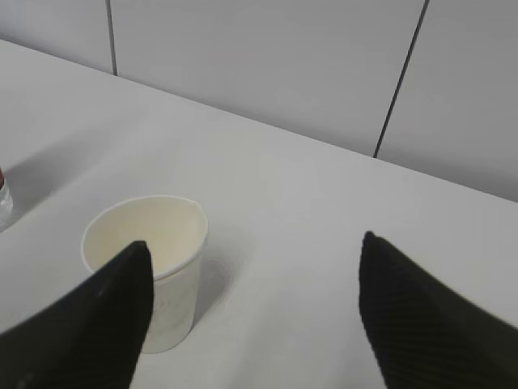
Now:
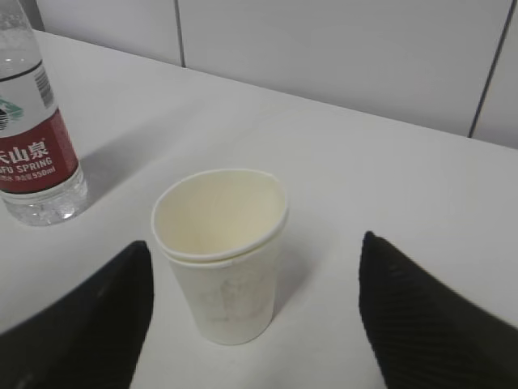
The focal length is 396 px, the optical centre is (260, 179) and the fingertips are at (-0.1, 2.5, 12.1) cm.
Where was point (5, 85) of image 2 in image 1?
out of view
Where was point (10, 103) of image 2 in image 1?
out of view
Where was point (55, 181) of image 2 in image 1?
out of view
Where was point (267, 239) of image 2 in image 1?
[189, 261]
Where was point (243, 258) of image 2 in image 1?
[167, 280]
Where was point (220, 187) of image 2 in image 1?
[147, 212]
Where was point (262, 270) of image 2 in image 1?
[184, 288]
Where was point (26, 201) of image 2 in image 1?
out of view
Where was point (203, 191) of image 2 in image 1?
[131, 217]
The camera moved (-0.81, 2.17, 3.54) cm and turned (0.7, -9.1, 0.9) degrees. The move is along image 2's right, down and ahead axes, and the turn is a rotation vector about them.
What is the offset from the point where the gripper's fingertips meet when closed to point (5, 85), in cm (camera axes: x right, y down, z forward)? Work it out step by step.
Same point in image 1: out of view, so can't triangulate
Estimated depth ~ 26.3 cm
Right of the camera = (x - centre x) * depth / focal length = (5 - 260) * 26.3 / 396 = -16.9 cm
Down from the camera = (y - centre y) * depth / focal length = (85 - 179) * 26.3 / 396 = -6.2 cm
From the fingertips = (right, down, depth) - fingertips = (-16.9, -6.2, 26.3) - (-0.1, 2.5, 12.1) = (-16.8, -8.7, 14.2) cm
Between the fingers? no
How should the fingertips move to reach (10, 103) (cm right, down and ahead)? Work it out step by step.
Same point in image 1: out of view, so can't triangulate
Estimated depth ~ 26.9 cm
Right of the camera ~ -16.8 cm
Down from the camera ~ -5.1 cm
From the fingertips = (right, down, depth) - fingertips = (-16.8, -5.1, 26.9) - (-0.1, 2.5, 12.1) = (-16.7, -7.6, 14.8) cm
Between the fingers? no
